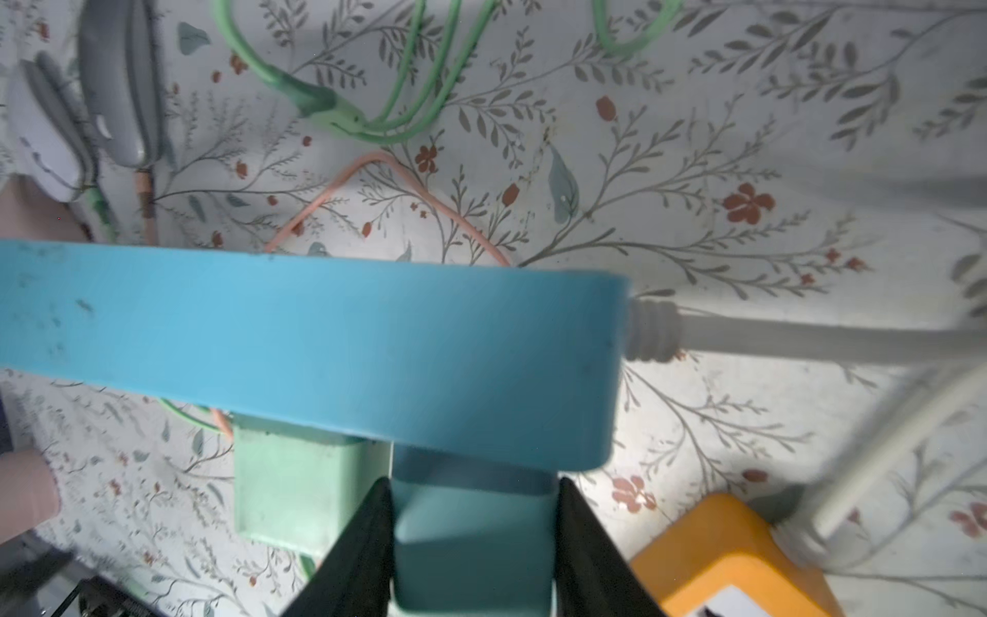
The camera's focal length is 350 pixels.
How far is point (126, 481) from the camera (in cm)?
35.3
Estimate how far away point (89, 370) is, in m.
0.085
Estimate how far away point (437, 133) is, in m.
0.171
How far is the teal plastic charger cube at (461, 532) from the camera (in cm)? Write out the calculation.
Physical size ≈ 3.6 cm
Edge pixels: (394, 530), (555, 535)
Apparent size = sqrt((555 - 394)^2 + (535 - 530)^2) = 161 px
Distance = focal length * physical size / apparent size = 350 * 3.6 / 161 = 7.8 cm
